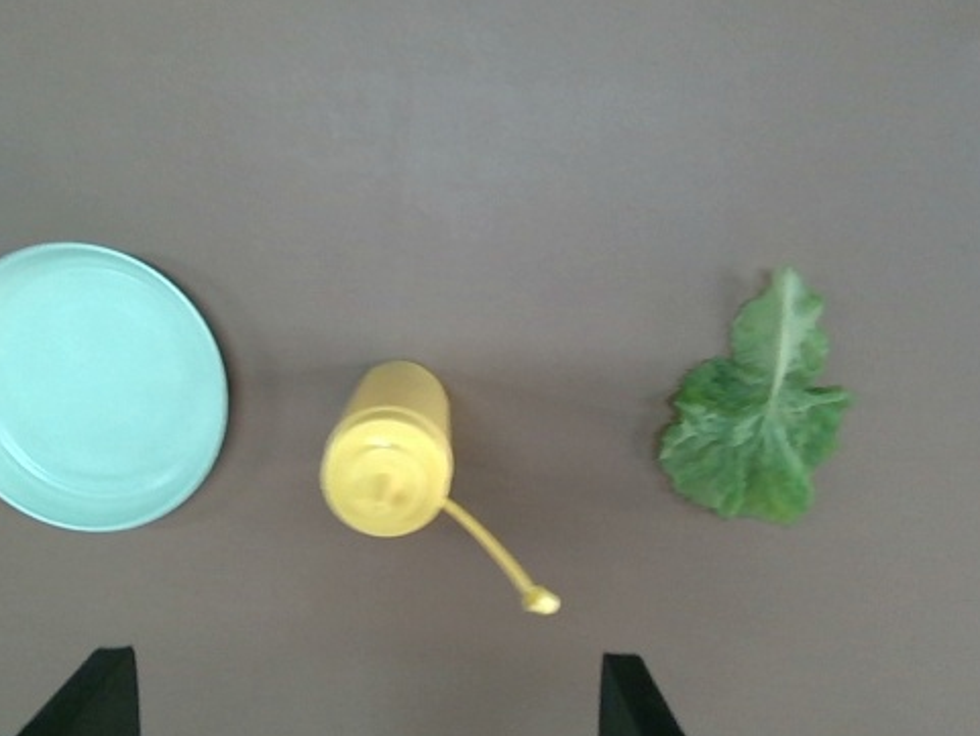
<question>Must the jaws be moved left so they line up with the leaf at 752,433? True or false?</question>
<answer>false</answer>
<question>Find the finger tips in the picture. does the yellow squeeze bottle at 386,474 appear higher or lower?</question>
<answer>Higher.</answer>
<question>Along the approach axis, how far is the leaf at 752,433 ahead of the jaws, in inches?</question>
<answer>About 14.1 inches.</answer>
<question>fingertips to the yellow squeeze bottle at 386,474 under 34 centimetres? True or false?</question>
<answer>true</answer>
